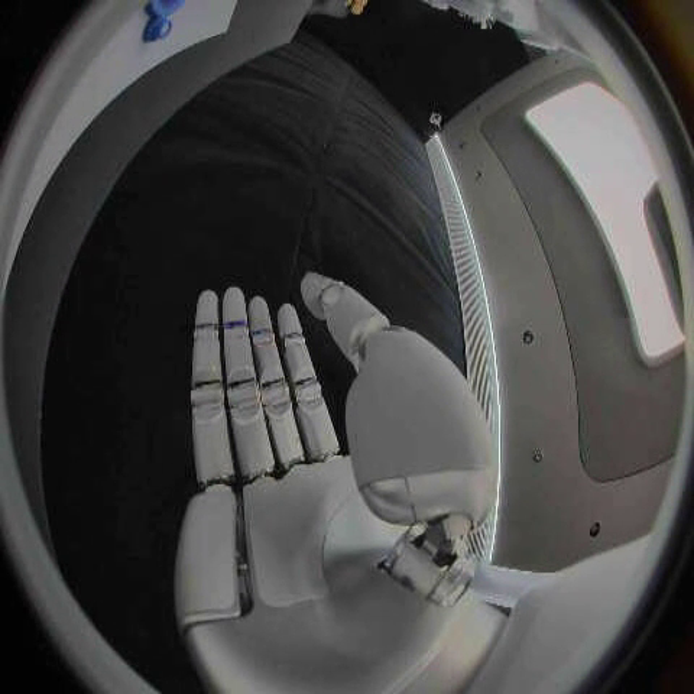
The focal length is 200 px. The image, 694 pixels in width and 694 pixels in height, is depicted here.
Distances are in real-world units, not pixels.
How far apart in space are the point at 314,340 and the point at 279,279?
19.1 cm

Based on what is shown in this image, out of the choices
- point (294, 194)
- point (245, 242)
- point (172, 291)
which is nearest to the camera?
point (172, 291)

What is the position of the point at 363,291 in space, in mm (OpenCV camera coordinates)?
(97, -188, 816)

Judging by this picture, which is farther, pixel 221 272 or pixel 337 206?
pixel 337 206

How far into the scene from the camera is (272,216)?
1.993ft

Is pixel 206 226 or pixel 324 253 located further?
pixel 324 253

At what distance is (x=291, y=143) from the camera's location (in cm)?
73.3

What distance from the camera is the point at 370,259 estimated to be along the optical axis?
0.897m

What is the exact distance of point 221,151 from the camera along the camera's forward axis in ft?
1.686

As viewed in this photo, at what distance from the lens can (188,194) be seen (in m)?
0.430

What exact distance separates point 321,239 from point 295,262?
16.5 cm

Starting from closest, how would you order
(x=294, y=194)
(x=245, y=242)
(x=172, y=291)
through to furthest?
(x=172, y=291) < (x=245, y=242) < (x=294, y=194)

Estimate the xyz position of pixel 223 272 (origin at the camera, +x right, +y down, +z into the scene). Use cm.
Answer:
(-33.1, -16.6, 47.6)

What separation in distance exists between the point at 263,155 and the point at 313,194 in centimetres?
25.6

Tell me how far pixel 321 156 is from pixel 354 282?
609mm

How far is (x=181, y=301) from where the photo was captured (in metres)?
0.396

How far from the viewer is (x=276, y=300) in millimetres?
566

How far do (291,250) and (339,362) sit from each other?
0.351m

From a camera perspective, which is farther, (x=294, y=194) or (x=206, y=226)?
(x=294, y=194)

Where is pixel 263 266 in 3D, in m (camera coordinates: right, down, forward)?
(-0.239, -0.197, 0.558)

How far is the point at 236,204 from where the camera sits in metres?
0.528

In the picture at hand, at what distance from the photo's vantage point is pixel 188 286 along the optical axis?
412mm

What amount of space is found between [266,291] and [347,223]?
51.2 centimetres
